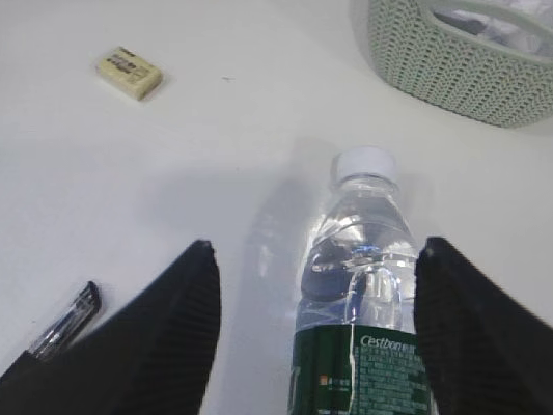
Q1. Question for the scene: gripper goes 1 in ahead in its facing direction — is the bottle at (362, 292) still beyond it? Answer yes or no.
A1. Yes.

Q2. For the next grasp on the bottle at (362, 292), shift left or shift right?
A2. Right.

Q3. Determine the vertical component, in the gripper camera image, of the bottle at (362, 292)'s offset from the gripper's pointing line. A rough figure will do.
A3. Down 3 in.

